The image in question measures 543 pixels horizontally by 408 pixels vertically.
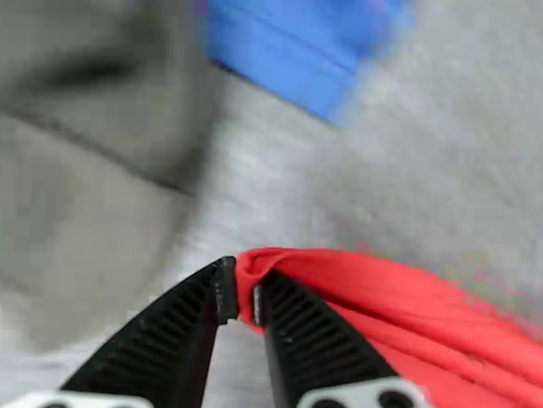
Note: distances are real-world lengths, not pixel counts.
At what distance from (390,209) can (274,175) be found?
1.92 inches

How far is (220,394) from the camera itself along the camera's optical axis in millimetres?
196

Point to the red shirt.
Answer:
(434, 309)

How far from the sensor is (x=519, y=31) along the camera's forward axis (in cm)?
14.6

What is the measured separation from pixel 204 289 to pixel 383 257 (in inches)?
3.51

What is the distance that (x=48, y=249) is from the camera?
165 millimetres

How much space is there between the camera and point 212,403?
0.650 ft

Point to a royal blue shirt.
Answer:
(295, 41)

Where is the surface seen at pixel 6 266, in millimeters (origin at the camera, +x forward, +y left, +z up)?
(166, 107, -25)

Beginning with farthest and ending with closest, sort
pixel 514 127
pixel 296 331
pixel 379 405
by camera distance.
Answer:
1. pixel 514 127
2. pixel 296 331
3. pixel 379 405

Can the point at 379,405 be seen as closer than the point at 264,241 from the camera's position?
Yes

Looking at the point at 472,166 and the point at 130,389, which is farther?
the point at 472,166

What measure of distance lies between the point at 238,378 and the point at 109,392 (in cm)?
12.5

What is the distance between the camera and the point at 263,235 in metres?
0.165

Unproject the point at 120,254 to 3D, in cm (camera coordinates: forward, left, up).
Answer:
(16.9, 6.1, -2.1)

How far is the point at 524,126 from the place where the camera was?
158mm

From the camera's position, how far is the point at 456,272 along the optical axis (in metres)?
0.181

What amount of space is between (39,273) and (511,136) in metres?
0.191

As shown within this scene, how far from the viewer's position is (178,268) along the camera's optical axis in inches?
6.80
